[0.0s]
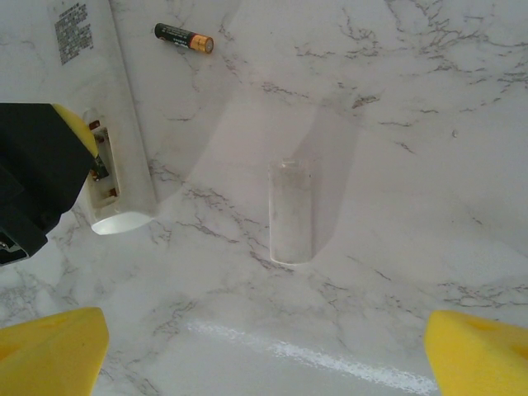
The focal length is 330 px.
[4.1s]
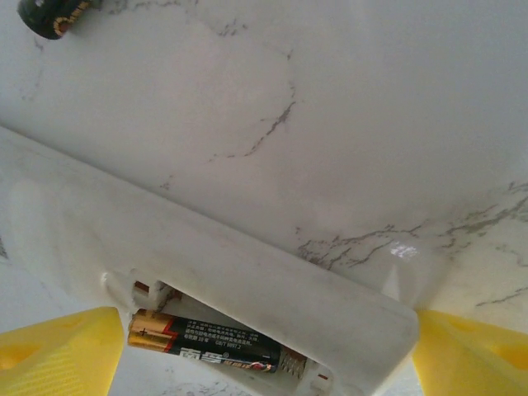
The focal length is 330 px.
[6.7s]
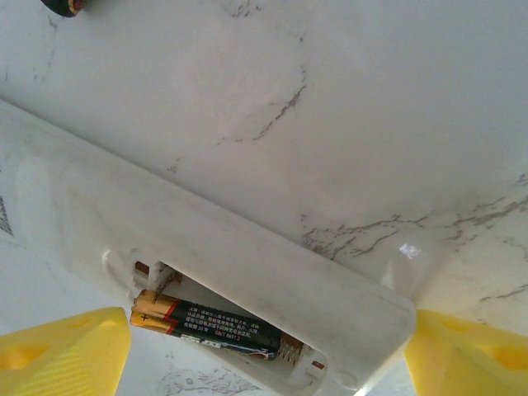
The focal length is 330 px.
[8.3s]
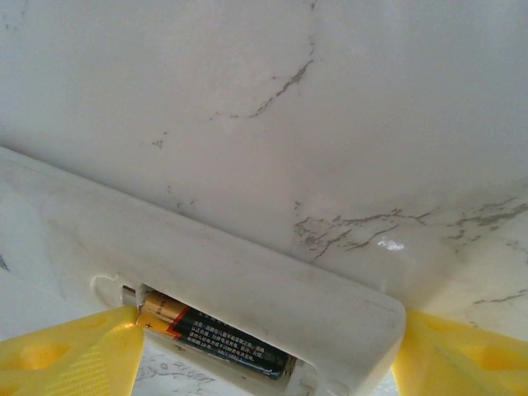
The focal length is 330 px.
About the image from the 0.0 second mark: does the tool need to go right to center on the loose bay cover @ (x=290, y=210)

Yep

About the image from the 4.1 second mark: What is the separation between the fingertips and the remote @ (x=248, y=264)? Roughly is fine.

Roughly 2 centimeters

